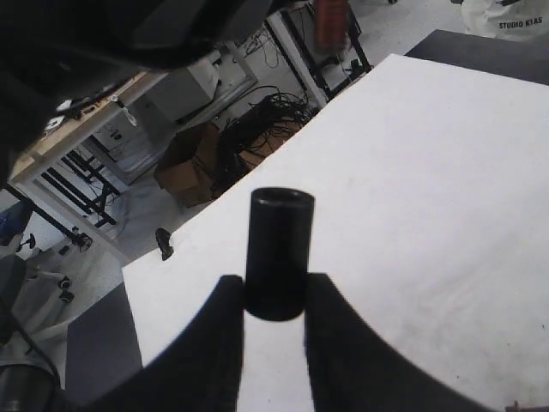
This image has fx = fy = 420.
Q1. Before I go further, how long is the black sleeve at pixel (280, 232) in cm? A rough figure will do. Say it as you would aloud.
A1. four centimetres

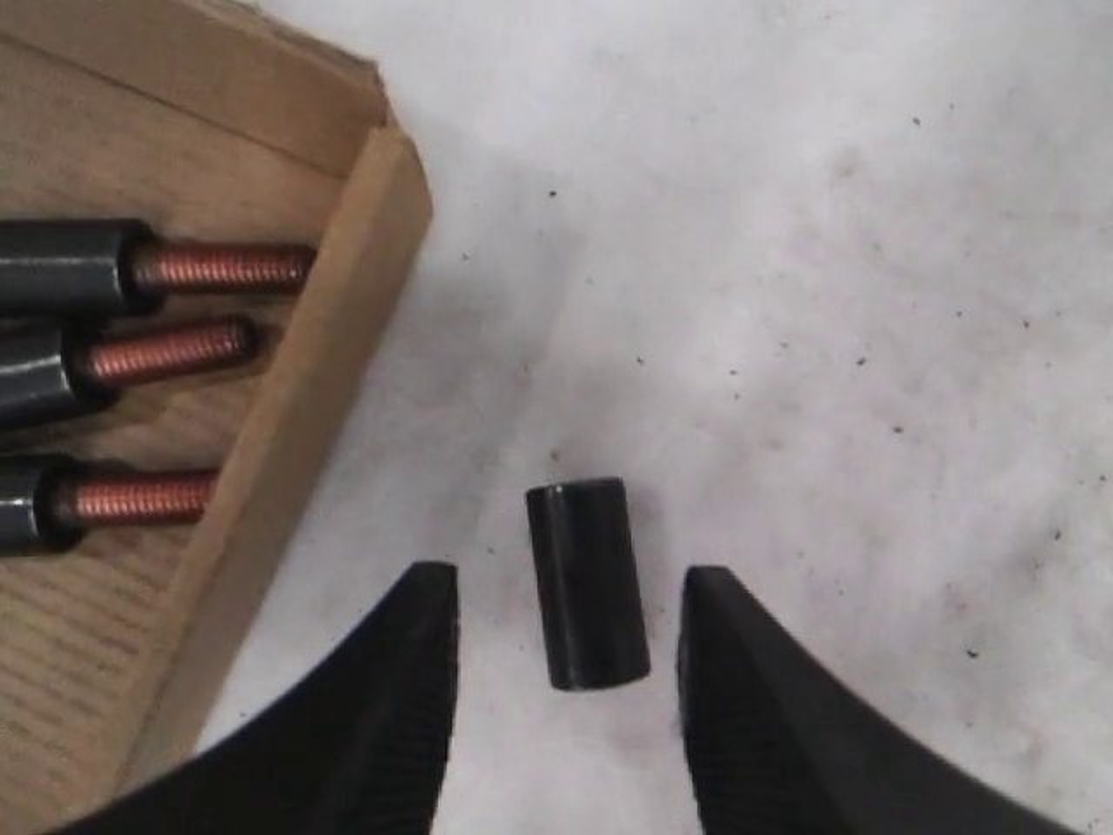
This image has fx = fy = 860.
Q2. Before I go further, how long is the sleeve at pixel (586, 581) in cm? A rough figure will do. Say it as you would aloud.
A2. three centimetres

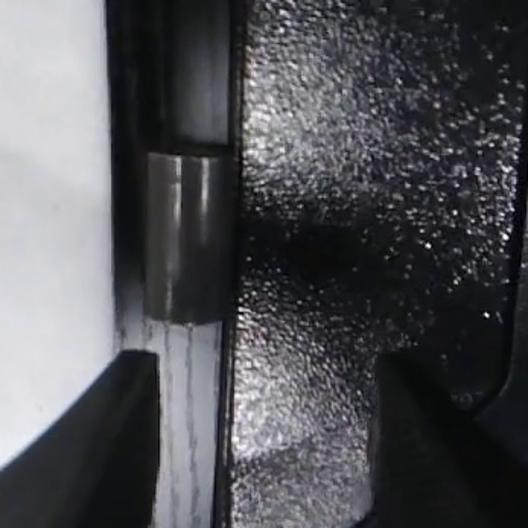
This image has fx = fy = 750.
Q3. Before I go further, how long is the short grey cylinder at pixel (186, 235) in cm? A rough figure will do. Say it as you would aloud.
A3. three centimetres

